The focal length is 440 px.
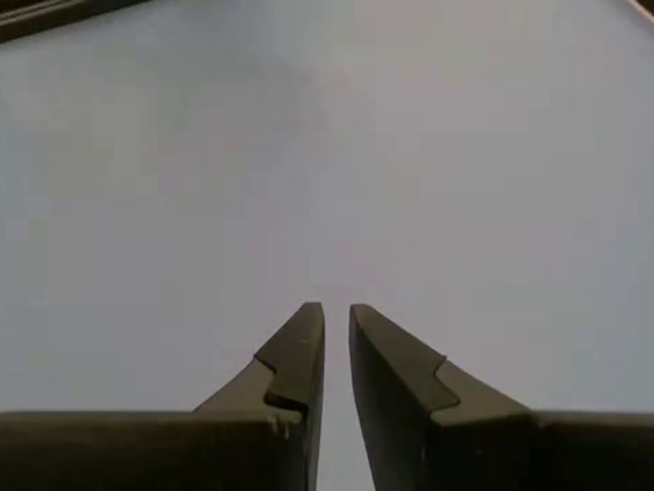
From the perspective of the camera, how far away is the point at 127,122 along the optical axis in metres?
0.43

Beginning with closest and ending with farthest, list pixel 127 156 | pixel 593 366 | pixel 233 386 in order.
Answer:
pixel 233 386 → pixel 593 366 → pixel 127 156

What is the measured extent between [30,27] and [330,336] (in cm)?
52.9

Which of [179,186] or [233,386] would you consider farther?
[179,186]

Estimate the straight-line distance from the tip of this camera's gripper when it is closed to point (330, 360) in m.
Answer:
0.20

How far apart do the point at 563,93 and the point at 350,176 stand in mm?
212

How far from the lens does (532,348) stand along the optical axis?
0.30 metres

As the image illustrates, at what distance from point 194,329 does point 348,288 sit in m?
0.12

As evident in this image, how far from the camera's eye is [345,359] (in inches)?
11.97

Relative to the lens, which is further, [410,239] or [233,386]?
[410,239]

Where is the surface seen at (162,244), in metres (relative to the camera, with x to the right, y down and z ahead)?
(-0.138, -0.001, 0.358)

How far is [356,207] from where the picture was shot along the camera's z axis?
0.37m

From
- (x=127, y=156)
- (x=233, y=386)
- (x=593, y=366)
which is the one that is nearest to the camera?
(x=233, y=386)

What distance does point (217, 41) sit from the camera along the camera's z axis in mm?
486

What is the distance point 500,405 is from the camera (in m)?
0.06

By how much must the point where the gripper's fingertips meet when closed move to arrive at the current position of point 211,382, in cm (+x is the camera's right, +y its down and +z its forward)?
(-8.1, 7.6, 19.0)

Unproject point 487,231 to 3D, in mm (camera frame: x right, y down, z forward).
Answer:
(122, -11, 349)

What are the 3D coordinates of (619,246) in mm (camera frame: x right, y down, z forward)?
(210, 1, 336)

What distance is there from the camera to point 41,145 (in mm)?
422

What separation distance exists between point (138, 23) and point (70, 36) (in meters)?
0.09

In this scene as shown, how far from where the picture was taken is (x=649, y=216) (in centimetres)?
34.8

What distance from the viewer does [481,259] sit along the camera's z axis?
336mm

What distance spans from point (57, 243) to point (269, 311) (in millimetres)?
202

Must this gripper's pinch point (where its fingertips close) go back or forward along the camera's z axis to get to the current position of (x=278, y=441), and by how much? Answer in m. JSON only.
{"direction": "back", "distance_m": 0.075}

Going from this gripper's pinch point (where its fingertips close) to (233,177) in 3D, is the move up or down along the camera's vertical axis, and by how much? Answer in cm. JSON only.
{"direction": "up", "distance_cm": 8.0}

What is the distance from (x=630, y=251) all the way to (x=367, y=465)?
9.48 inches
